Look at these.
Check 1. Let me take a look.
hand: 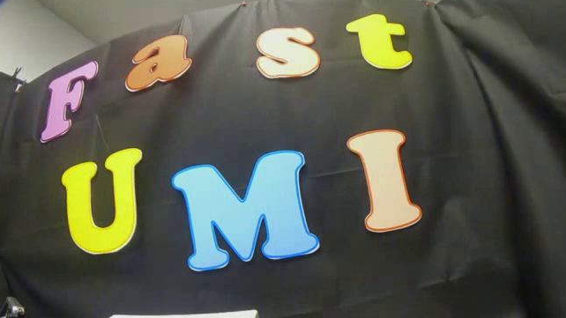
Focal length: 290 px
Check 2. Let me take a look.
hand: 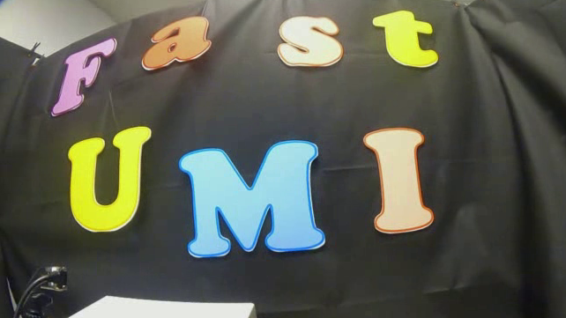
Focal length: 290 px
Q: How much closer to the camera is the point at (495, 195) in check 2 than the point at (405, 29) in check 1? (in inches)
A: 9.3
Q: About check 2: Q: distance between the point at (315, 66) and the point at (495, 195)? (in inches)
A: 25.1
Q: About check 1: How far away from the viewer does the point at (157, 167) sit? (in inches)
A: 27.8
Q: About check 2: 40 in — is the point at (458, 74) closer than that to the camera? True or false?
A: True
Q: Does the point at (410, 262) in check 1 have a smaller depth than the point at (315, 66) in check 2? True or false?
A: True
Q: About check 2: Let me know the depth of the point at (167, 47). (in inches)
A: 30.2
